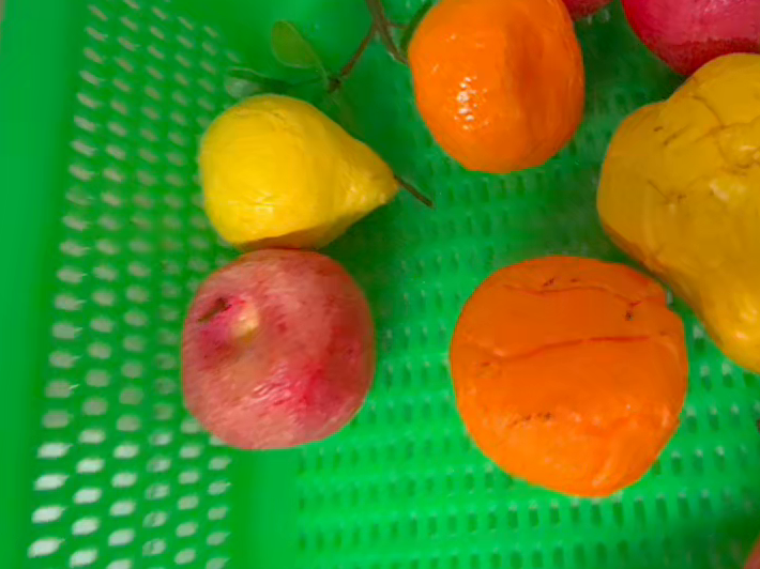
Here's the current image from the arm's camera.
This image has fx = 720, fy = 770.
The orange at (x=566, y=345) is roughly 6.3 centimeters across.
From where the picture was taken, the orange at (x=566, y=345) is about 19.0 centimeters away.
